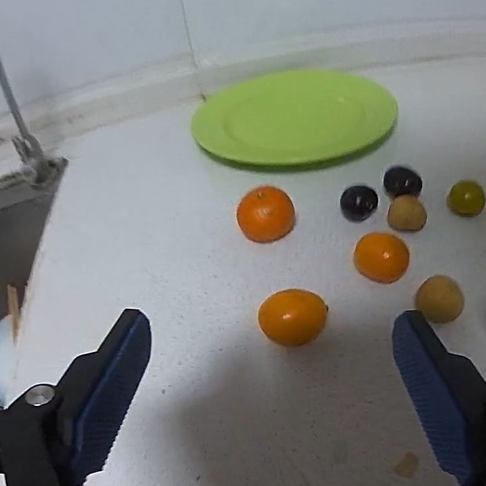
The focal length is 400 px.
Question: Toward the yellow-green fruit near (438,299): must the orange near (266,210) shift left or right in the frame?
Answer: Right.

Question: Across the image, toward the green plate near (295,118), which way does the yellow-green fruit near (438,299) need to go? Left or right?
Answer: Left.

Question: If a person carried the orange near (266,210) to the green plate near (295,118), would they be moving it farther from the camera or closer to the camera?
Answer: Farther.

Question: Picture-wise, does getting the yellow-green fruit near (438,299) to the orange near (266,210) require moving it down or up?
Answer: Up.

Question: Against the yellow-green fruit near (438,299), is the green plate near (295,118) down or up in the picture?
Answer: Up.

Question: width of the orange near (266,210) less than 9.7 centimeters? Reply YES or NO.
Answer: YES.

